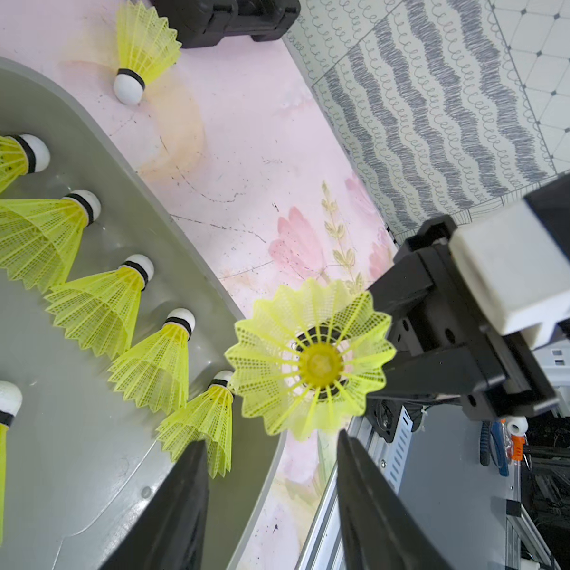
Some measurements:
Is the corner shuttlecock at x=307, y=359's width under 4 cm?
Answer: No.
